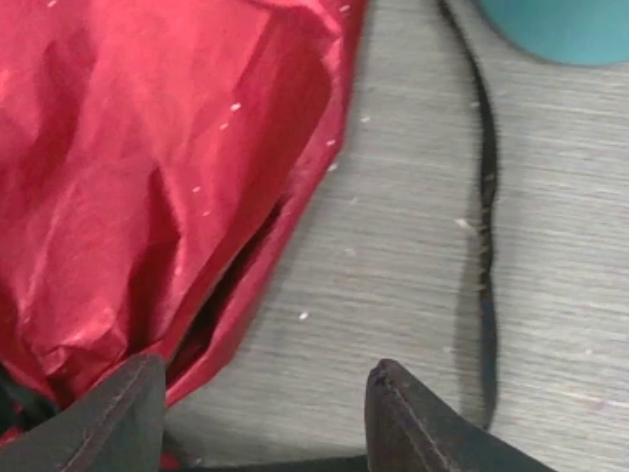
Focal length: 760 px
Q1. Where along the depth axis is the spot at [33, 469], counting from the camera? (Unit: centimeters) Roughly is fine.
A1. Estimated at 9 cm.

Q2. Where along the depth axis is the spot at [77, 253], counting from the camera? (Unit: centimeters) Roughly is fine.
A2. Estimated at 28 cm.

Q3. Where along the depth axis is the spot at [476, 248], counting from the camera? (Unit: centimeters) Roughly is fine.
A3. Estimated at 32 cm.

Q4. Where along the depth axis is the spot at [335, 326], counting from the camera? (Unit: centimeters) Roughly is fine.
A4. Estimated at 32 cm.

